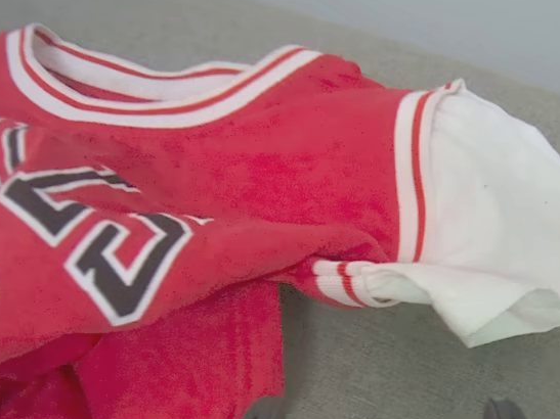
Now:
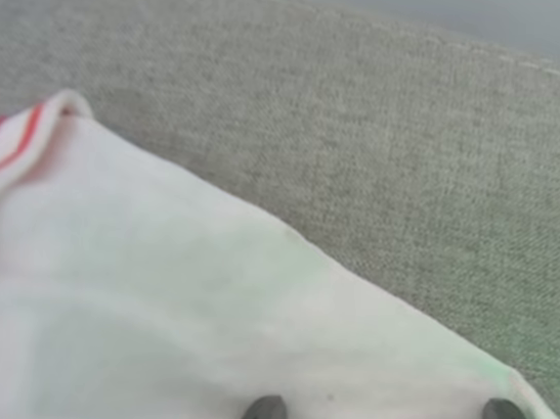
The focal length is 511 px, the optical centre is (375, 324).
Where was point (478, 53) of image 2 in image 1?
out of view
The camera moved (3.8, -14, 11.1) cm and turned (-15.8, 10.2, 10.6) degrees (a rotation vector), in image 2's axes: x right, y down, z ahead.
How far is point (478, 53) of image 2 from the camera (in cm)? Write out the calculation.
In image 1: out of view, so can't triangulate
Depth ≈ 15.2 cm
